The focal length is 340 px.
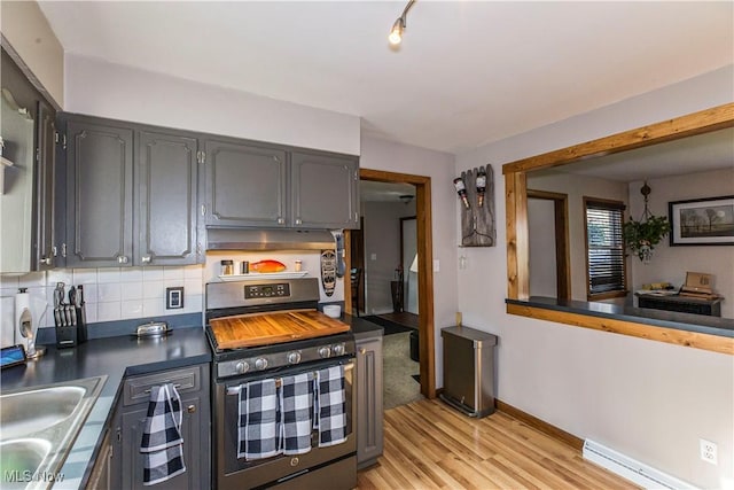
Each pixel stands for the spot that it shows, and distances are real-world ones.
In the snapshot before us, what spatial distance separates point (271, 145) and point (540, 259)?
3407 mm

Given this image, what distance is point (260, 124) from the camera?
7.22ft

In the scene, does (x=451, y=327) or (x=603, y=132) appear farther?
(x=451, y=327)

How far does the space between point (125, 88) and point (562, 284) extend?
4.53 meters

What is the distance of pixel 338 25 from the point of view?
4.97ft

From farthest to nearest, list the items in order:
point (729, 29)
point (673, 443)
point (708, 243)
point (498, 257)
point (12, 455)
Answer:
point (708, 243) → point (498, 257) → point (673, 443) → point (729, 29) → point (12, 455)

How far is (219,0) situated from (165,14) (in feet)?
0.94

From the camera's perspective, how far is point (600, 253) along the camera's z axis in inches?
176

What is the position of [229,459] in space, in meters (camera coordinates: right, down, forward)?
(-0.71, 1.11, 1.74)

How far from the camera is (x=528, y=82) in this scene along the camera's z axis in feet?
6.72

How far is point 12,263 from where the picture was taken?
4.62 ft

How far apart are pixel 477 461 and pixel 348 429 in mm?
1005

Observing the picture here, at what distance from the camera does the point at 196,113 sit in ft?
6.65

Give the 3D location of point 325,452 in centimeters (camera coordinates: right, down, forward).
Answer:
(-24, 121, 196)

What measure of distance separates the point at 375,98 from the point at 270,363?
69.7 inches

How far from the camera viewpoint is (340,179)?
2457 millimetres

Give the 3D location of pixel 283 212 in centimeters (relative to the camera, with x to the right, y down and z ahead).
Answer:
(-56, -22, 225)

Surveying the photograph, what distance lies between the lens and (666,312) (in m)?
2.26

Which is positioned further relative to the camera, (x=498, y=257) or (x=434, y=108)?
(x=498, y=257)

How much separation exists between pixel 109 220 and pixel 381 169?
208cm

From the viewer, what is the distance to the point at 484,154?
3.27 m

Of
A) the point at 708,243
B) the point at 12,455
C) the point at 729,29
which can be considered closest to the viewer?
the point at 12,455
